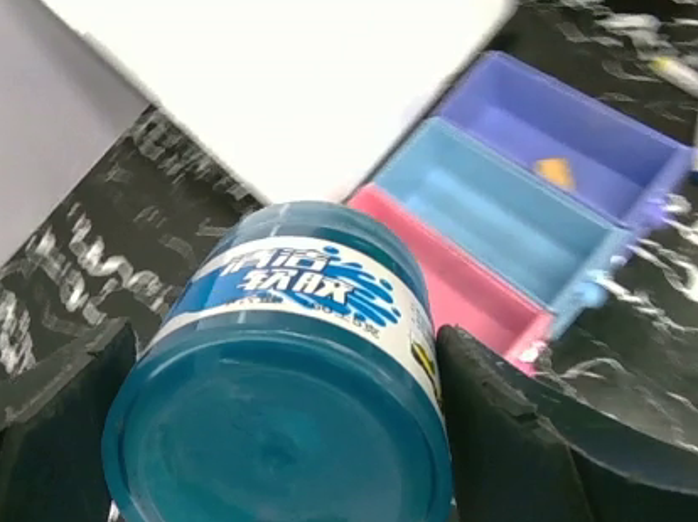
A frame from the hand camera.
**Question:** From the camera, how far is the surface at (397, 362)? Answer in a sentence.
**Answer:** The surface at (397, 362) lies at roughly 11.4 cm from the camera.

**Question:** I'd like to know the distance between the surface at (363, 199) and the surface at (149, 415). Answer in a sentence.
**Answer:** Going straight from the surface at (363, 199) to the surface at (149, 415) covers 41.1 cm.

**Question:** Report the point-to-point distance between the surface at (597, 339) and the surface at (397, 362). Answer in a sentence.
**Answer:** The surface at (597, 339) and the surface at (397, 362) sit about 42.9 cm from each other.

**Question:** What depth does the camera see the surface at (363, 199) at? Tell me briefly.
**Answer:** The camera depth at the surface at (363, 199) is 51.3 cm.

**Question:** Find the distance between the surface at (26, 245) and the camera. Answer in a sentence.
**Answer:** In camera coordinates, the surface at (26, 245) has a depth of 65.9 cm.

